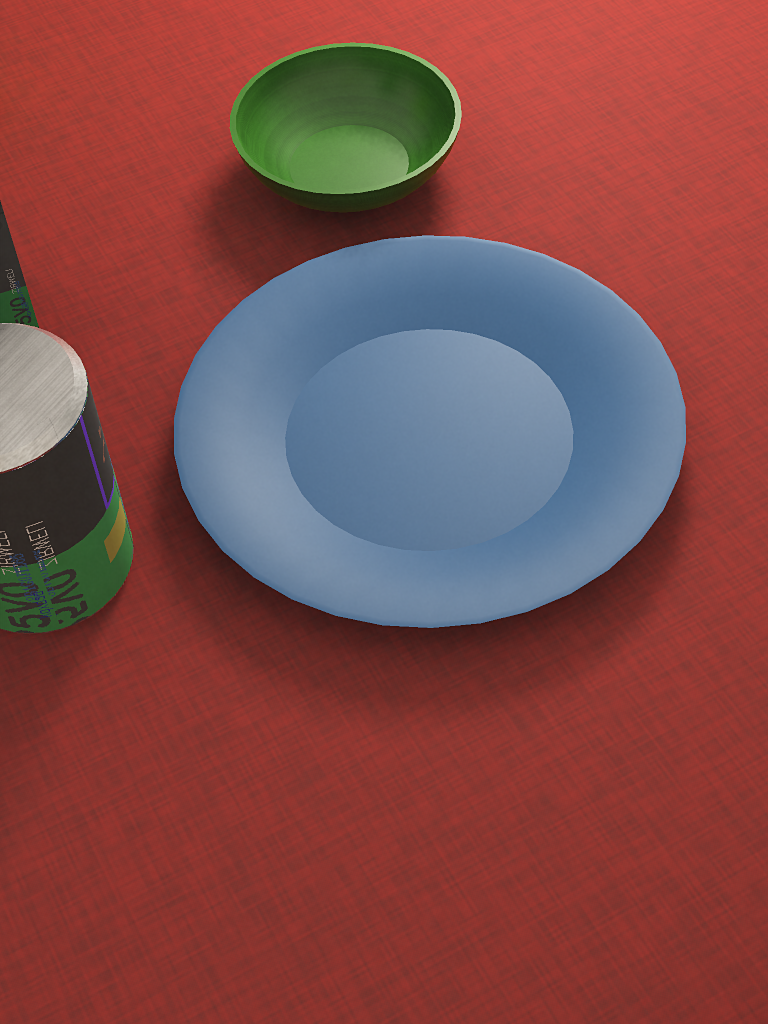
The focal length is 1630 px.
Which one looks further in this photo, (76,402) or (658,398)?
(658,398)

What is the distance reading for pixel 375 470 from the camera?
696 mm

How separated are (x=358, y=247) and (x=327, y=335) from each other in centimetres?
4.9

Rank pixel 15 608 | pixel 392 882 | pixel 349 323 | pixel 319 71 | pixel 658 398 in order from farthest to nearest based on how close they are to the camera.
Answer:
pixel 319 71 > pixel 349 323 > pixel 658 398 > pixel 15 608 > pixel 392 882

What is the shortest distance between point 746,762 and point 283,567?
195 millimetres

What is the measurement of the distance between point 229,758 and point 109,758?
0.046 metres

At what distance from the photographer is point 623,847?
59.1 cm

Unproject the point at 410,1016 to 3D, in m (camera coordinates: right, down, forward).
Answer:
(0.009, 0.172, 0.556)

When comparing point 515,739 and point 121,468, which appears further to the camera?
point 121,468

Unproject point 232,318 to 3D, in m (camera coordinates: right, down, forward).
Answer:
(-0.068, -0.087, 0.735)

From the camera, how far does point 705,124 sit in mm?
828

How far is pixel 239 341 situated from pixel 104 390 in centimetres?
6.5

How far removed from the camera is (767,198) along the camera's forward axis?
2.601ft

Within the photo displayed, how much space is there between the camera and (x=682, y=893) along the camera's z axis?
0.579 metres

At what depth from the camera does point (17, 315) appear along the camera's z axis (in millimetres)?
697

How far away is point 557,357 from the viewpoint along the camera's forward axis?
726 millimetres

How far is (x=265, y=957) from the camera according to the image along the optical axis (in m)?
0.571
